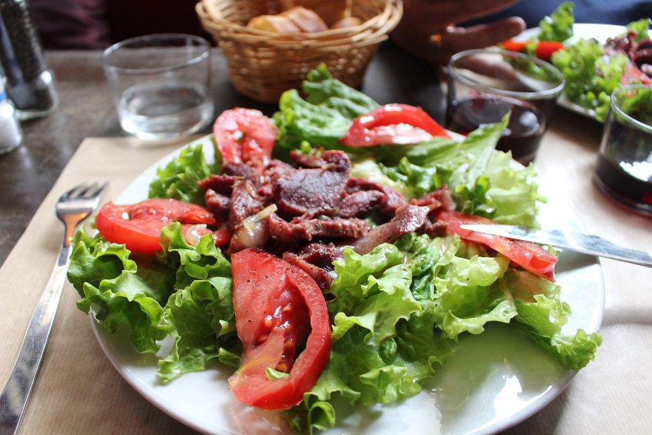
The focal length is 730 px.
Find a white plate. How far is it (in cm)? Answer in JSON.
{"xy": [578, 35], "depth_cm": 61.0}
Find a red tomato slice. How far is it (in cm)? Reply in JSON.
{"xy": [277, 329], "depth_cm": 32.4}
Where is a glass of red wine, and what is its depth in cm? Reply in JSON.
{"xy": [502, 96], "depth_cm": 49.7}
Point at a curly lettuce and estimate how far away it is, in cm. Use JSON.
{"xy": [160, 298], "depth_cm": 35.3}
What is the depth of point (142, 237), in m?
0.362
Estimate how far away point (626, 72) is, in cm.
52.6
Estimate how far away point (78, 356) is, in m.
0.358
